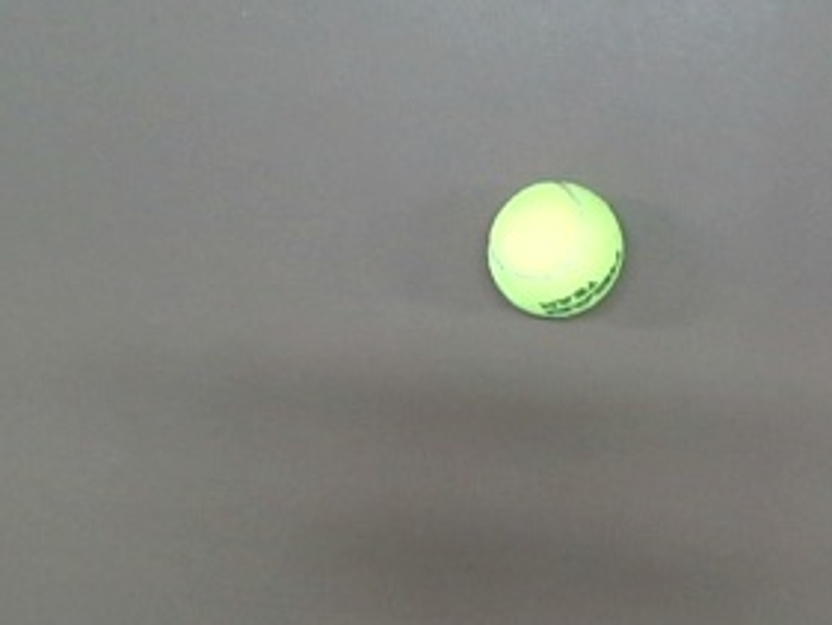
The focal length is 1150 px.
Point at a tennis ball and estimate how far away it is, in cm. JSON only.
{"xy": [555, 247], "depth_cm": 54.3}
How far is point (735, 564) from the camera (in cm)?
62.1
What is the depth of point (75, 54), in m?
0.58
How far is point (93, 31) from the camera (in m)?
0.58
